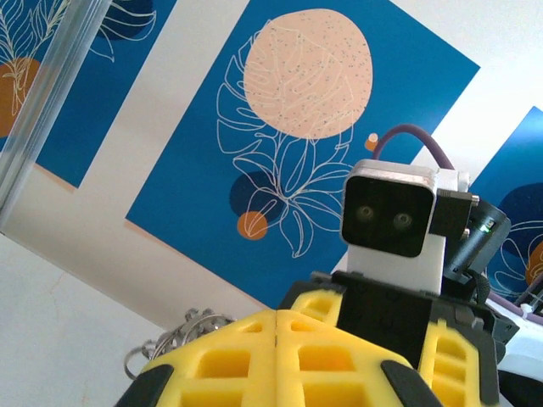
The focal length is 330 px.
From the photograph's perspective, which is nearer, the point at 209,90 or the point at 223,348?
the point at 223,348

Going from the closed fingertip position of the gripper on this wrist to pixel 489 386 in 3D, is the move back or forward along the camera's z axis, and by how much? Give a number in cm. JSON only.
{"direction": "forward", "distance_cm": 2.4}

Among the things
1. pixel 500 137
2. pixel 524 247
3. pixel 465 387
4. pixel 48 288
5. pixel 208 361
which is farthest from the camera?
pixel 524 247

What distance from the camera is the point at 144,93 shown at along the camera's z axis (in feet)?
2.08

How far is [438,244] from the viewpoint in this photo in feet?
0.54

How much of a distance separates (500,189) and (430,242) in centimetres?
60.4

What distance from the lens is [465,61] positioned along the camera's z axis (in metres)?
0.60

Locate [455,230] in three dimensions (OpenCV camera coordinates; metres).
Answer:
(0.088, 0.013, 0.160)

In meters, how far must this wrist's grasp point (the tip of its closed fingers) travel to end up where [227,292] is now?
0.64

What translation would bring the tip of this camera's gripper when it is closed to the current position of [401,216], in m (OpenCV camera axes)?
(0.061, -0.028, 0.067)

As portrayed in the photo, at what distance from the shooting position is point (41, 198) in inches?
26.92

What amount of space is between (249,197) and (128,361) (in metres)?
0.35

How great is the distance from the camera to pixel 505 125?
62.0 centimetres

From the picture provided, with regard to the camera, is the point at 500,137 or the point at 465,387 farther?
the point at 500,137

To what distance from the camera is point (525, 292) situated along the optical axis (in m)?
0.68

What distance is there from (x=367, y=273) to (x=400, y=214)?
0.04m

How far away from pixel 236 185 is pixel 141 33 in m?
0.33

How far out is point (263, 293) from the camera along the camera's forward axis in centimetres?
70.8

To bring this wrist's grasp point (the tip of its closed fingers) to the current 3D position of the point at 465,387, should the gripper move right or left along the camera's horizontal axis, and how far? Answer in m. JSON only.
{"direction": "right", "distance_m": 0.067}

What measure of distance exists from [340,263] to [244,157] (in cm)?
28.9

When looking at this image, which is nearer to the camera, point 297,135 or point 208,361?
point 208,361

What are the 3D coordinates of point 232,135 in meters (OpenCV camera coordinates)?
(-0.077, -0.131, 0.644)

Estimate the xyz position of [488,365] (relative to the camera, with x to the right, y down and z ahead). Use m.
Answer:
(0.082, 0.062, 0.125)

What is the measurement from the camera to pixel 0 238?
0.62 m

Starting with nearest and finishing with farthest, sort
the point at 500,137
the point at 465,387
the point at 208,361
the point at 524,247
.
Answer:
the point at 208,361 → the point at 465,387 → the point at 500,137 → the point at 524,247

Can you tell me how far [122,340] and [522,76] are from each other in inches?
33.79

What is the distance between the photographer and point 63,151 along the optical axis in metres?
0.66
